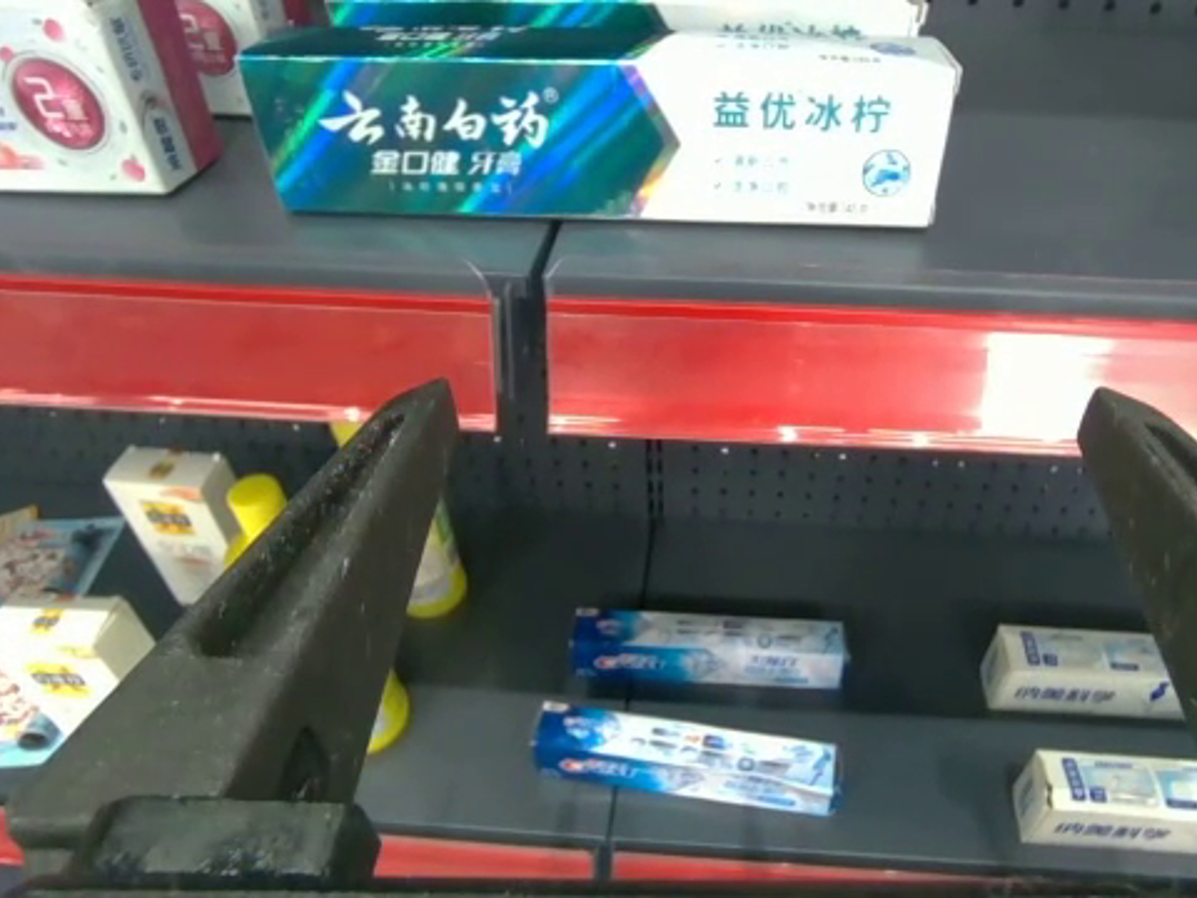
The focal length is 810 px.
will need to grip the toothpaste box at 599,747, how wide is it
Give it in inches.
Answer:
My estimate is 1.9 in.
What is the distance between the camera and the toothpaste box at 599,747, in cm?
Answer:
52.4 cm, roughly.
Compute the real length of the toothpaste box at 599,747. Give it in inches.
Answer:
Best guess, 7.8 in.
